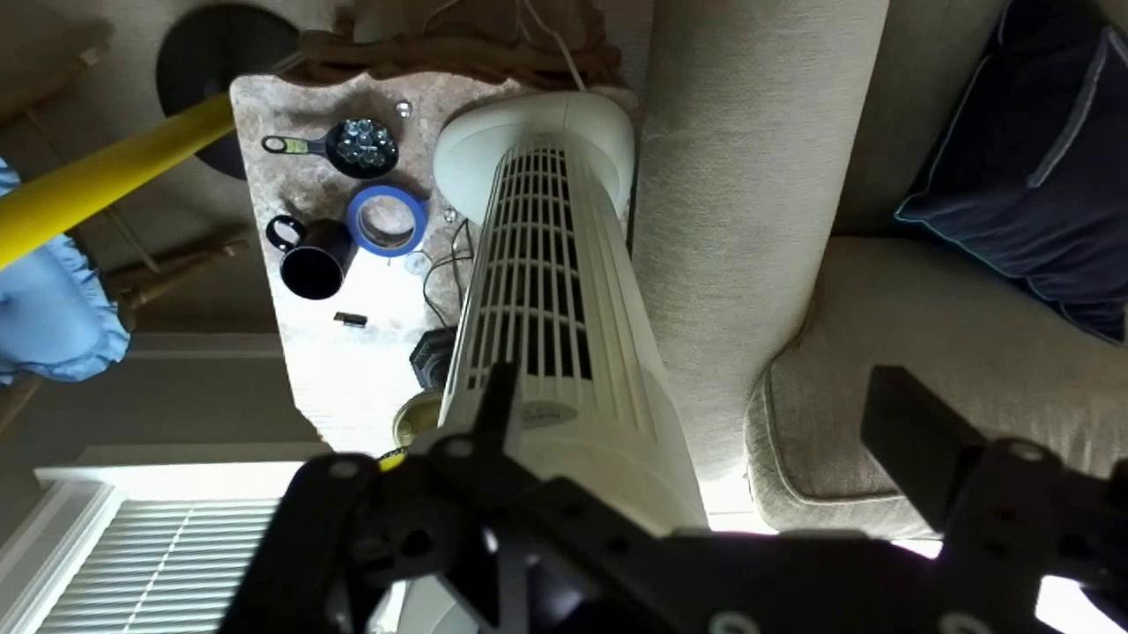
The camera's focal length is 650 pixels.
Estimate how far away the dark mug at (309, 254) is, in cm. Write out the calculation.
Actual size ≈ 10.7 cm
Opposite edges: (305, 298), (313, 221)
Apparent size = sqrt((313 - 305)^2 + (298 - 221)^2) = 77 px
Distance from the camera = focal length * actual size / apparent size = 650 * 10.7 / 77 = 90.3 cm
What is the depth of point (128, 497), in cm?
117.1
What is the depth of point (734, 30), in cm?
70.9
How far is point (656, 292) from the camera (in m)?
0.90
